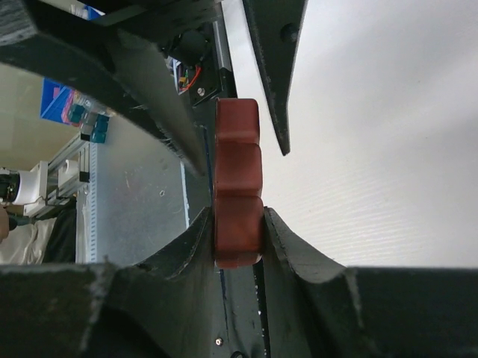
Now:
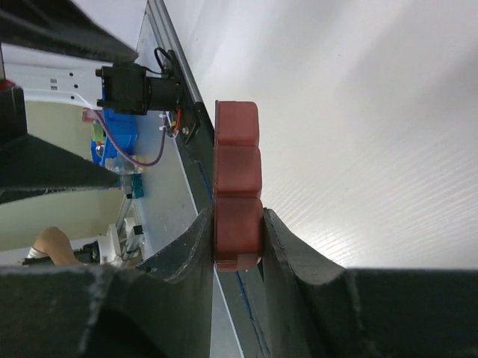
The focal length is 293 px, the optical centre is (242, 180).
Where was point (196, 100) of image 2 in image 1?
[222, 65]
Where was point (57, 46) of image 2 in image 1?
moved
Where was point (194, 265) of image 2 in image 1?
on the gripper
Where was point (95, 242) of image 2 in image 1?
[16, 175]
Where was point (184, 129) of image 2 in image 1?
[200, 90]
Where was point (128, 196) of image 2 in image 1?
[82, 136]
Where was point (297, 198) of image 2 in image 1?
[324, 195]
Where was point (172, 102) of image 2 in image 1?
[194, 57]
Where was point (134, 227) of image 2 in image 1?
[80, 173]
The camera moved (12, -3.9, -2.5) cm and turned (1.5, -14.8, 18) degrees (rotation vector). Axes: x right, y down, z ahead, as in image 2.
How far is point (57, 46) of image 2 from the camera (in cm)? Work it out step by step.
Same point in image 1: it moved, so can't triangulate
Depth: about 13.7 cm
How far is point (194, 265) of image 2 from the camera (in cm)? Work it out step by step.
Same point in image 1: it moves with the camera, so can't triangulate
Depth: about 7.8 cm
